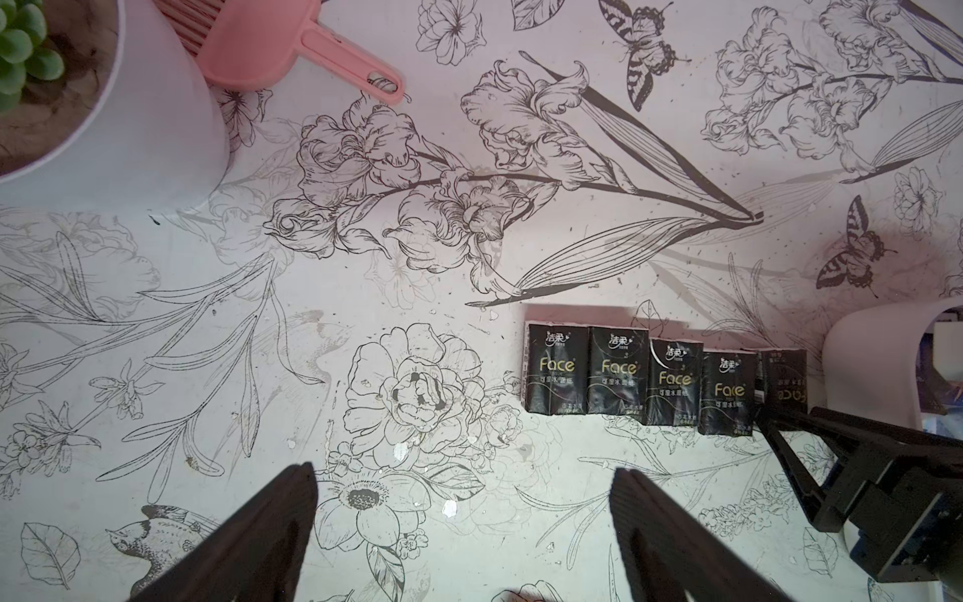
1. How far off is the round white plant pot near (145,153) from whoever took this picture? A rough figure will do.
17 centimeters.
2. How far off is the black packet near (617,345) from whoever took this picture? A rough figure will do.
25 centimeters.
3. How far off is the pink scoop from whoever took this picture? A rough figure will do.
24 centimeters.
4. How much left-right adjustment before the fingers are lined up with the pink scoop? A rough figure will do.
Left 15 centimeters.
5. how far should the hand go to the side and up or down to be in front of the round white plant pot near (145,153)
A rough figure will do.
Left 16 centimeters, up 7 centimeters.
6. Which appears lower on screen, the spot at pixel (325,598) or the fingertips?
The spot at pixel (325,598).
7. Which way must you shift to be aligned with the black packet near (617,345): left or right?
Right.
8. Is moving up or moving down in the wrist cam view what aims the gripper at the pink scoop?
Up.
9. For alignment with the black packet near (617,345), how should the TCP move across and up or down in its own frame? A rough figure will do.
Right 11 centimeters, down 6 centimeters.
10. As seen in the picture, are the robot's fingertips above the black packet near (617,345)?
No.
